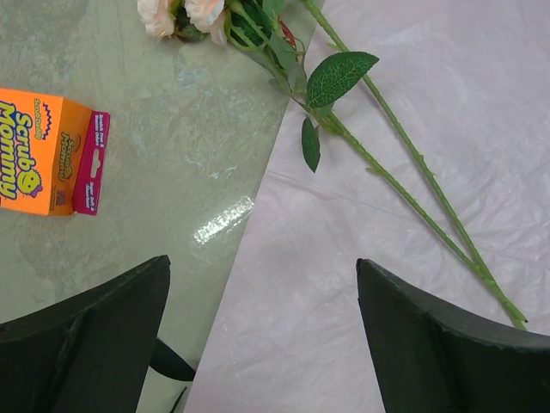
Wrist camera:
Who's closer to the camera, point column 86, row 297 or point column 301, row 356?
A. point column 86, row 297
B. point column 301, row 356
A. point column 86, row 297
What distance separates point column 204, row 356 from the camera?
A. 314 mm
B. 509 mm
A. 314 mm
What's the distance from my viewpoint to point column 204, row 244?
A. 160 mm
B. 315 mm
B. 315 mm
